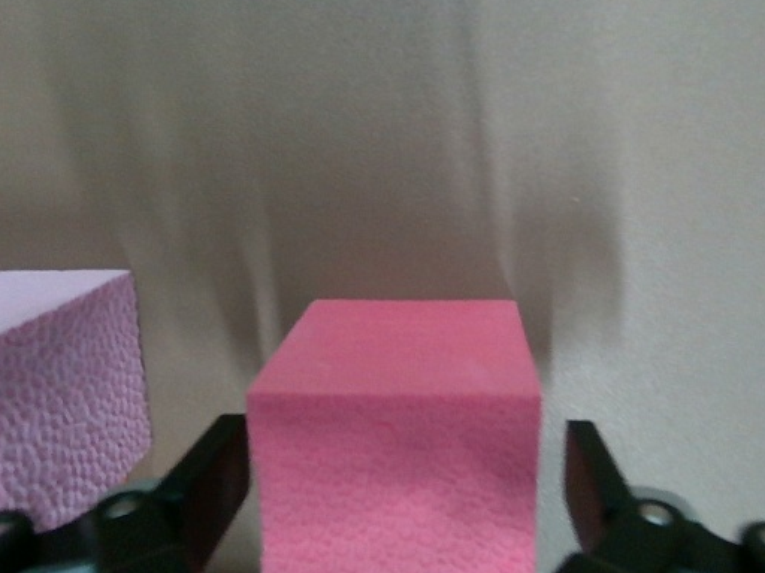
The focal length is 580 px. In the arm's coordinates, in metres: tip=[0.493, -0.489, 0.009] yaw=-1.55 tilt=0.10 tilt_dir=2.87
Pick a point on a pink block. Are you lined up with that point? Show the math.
Pink block: pixel (396, 443)
Where the gripper would land: (407, 453)
Gap right in the picture: about 0.003 m
Gap up in the picture: about 0.029 m
Picture right, in the arm's axes = (cos(yaw), sin(yaw)) = (cos(-1.55), sin(-1.55)) = (0.021, -1.000)
Picture up, in the arm's axes = (-sin(yaw), cos(yaw)) = (1.000, 0.021)
Move = gap right * picture right + gap up * picture up = 0.003 * (0.021, -1.000) + 0.029 * (1.000, 0.021) = (0.029, -0.002) m
Target = tip + move = (0.493, -0.489) + (0.029, -0.002) = (0.522, -0.491) m
Distance to move = sqrt(0.029^2 + (-0.002)^2) = 0.029 m
Lined up (within 0.02 m)? 0.029 >= 0.02, so no
